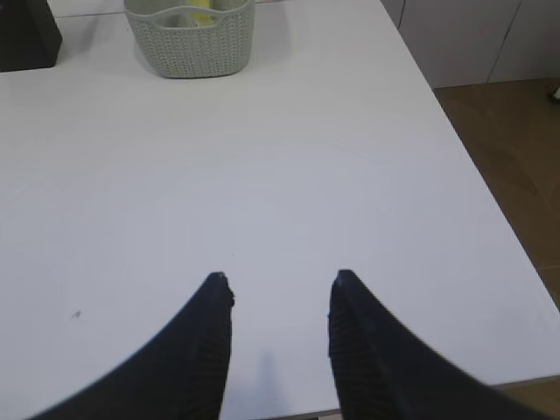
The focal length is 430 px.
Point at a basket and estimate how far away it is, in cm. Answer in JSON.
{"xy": [184, 48], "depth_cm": 51.3}
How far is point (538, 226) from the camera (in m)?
1.211
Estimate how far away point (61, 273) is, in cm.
38.0
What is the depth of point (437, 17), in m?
1.377
